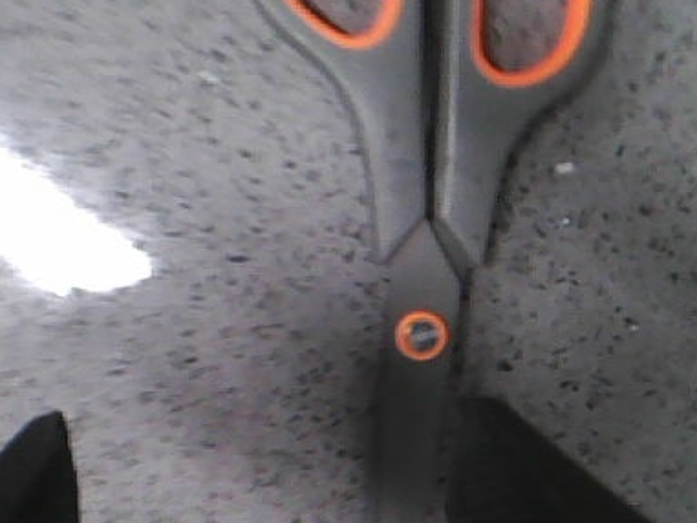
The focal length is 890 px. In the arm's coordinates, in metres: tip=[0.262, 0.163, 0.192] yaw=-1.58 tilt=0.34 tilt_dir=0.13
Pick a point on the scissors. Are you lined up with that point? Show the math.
Scissors: pixel (438, 139)
Where the gripper would land: (287, 365)
Error right in the picture: about 0.034 m
Error up in the picture: about 0.048 m
Picture right, in the arm's axes = (cos(yaw), sin(yaw)) = (cos(-1.58), sin(-1.58)) = (-0.009, -1.000)
Picture up, in the arm's axes = (-sin(yaw), cos(yaw)) = (1.000, -0.009)
Move = error right * picture right + error up * picture up = 0.034 * (-0.009, -1.000) + 0.048 * (1.000, -0.009) = (0.048, -0.034) m
Target = tip + move = (0.262, 0.163) + (0.048, -0.034) = (0.310, 0.129) m
Length of the move = sqrt(0.048^2 + (-0.034)^2) = 0.059 m
Lined up (within 0.02 m)? 0.059 >= 0.02, so no
